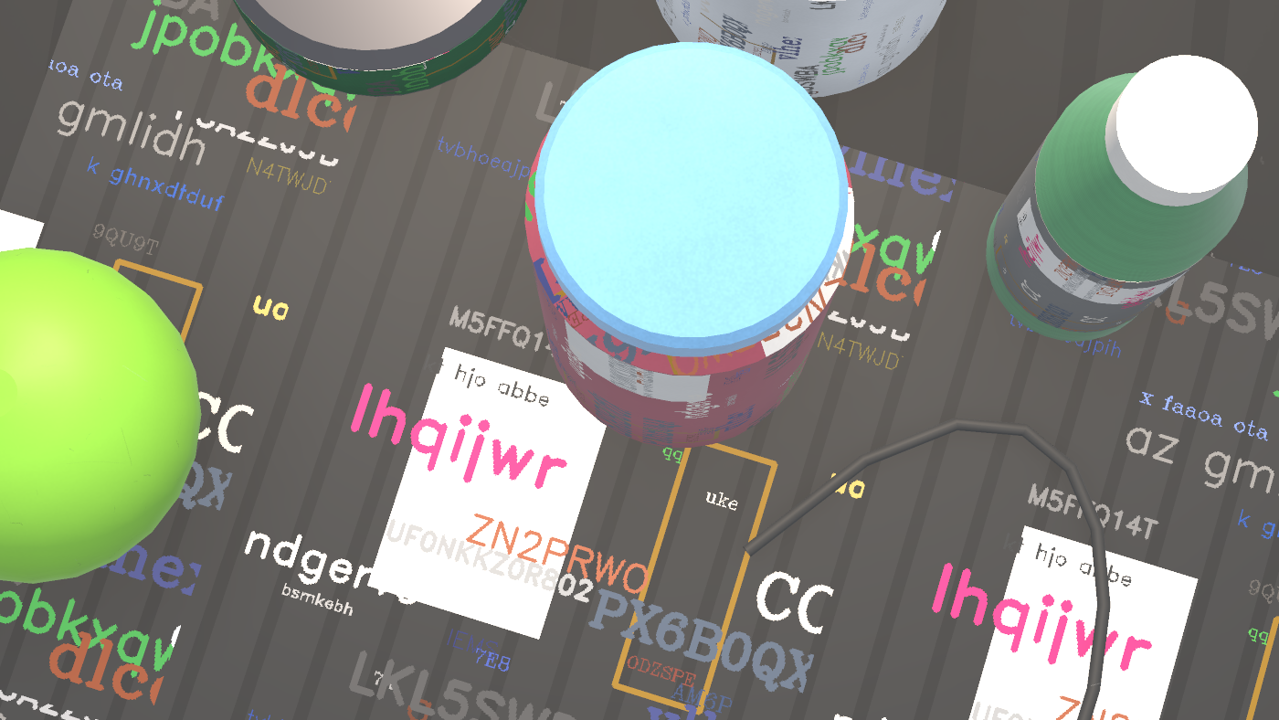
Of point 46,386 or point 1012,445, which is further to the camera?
point 1012,445

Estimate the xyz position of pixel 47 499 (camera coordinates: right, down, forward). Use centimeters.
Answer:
(-13.9, 3.3, 59.6)

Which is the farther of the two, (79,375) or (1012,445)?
(1012,445)

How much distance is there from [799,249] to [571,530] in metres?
0.17

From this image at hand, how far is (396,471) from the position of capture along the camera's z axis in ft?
2.19

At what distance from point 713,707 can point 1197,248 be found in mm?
180

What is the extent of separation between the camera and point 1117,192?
1.818 ft

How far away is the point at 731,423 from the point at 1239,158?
153 millimetres

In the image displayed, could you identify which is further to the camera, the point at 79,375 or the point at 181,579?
the point at 181,579

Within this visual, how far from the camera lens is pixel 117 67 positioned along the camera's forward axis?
684 mm

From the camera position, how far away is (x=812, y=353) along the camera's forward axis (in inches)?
26.44

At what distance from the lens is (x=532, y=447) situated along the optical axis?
2.190ft

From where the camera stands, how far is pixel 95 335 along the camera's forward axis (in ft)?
1.97

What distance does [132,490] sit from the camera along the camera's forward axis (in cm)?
60.8

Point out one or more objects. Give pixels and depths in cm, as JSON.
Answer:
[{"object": "bottle", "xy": [1123, 197], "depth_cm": 55.4}]

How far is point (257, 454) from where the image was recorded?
667mm

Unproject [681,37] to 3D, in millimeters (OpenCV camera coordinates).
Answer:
(11, -86, 675)

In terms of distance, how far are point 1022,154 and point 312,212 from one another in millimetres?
191
